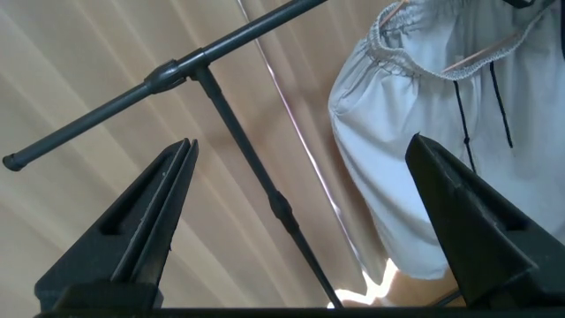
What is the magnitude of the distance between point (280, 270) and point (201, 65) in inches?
29.44

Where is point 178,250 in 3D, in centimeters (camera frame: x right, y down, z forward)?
(-27.7, 25.3, 79.2)

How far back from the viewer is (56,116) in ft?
1.89

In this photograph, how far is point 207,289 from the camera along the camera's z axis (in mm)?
882

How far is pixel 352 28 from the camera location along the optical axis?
67.1 cm

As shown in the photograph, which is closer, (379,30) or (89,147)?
(379,30)

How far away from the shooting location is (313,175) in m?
0.80

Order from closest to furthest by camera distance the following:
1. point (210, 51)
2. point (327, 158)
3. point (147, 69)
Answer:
1. point (210, 51)
2. point (147, 69)
3. point (327, 158)

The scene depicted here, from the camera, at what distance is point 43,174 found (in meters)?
0.62

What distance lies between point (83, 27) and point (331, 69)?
1.690 feet

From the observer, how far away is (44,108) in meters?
0.57

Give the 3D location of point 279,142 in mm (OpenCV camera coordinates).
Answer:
(0, -42, 734)

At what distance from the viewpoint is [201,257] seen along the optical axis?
81.9cm

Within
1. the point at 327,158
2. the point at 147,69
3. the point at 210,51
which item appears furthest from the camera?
the point at 327,158

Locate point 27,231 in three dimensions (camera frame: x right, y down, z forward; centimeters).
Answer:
(-57.9, 16.8, 65.7)

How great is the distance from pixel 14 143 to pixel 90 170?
0.14m

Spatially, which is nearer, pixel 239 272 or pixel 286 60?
pixel 286 60

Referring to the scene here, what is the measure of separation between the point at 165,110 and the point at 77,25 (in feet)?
0.69

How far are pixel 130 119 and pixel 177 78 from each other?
1.081 ft

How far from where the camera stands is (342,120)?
0.49m

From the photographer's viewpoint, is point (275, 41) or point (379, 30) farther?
point (275, 41)

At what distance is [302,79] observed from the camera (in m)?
0.68

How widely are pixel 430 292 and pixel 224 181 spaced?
903mm
